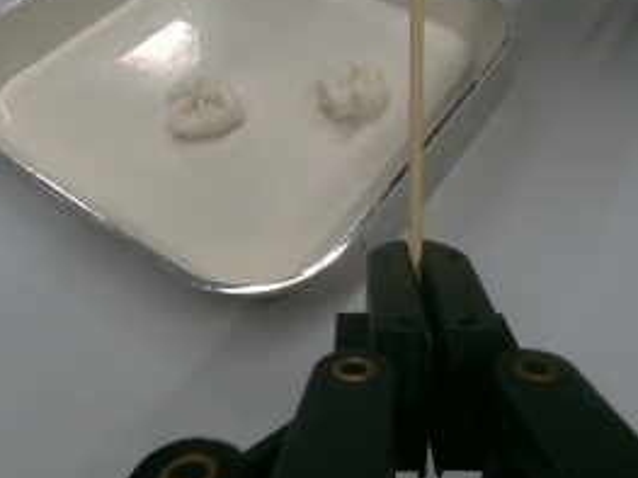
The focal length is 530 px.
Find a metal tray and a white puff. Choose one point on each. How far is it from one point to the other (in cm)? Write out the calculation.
Metal tray: at (243, 205), depth ≈ 16.0 cm
White puff: at (204, 105), depth ≈ 16.8 cm
Difference in the image plane ≈ 3.6 cm
Depth difference = 16.8 - 16.0 = 0.8 cm
Total distance = √(difference in the image plane² + depth difference²) = √(3.6² + 0.8²) = 3.7 cm
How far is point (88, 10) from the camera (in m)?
0.20
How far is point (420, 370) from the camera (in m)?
0.07
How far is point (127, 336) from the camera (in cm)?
14.0
